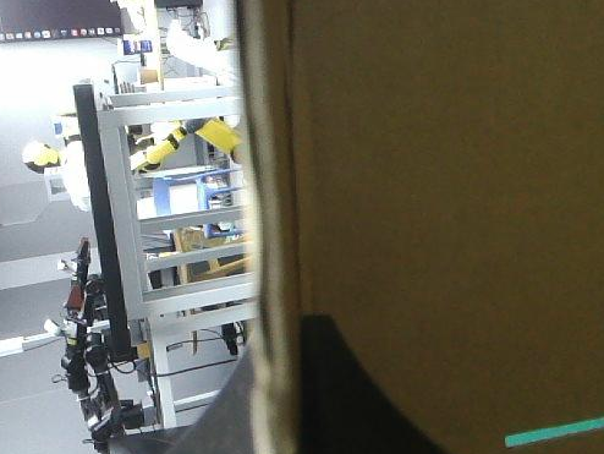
Operator: From the camera, how far is the spot at 26,1 in centimetres? Roughly is fine. Spell it out.
Robot: Four hundred eighty-three centimetres.
Operator: What's the distance from my viewpoint to the spot at 42,219 in centimetres? Roughly is fine. Spell it out.
Robot: Five hundred fifty-six centimetres.
Operator: Say the depth of the spot at 126,251. Report lengths in centimetres. Roughly is fine. Spell it out.
Robot: One hundred seventy-two centimetres.
Operator: The spot at 229,448 or the spot at 119,448: which one is farther away from the camera?
Robot: The spot at 119,448.
